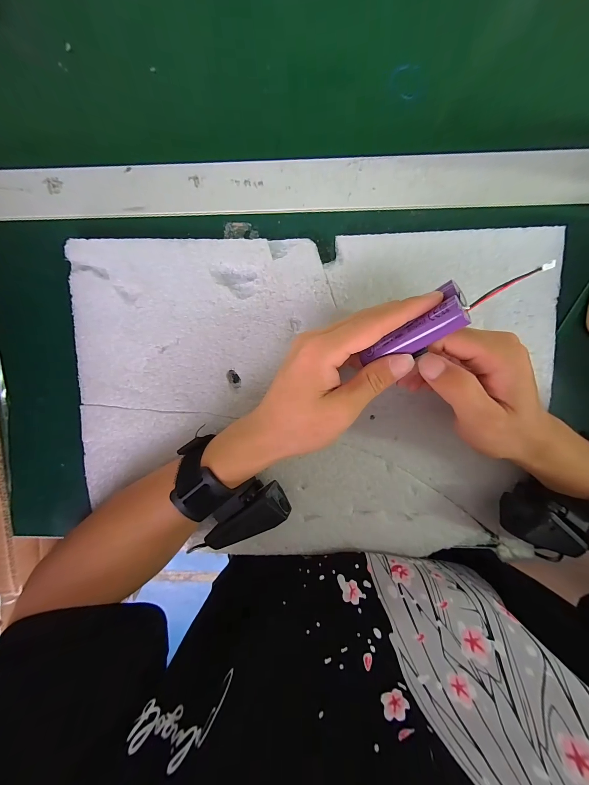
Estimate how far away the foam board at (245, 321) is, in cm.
23.6
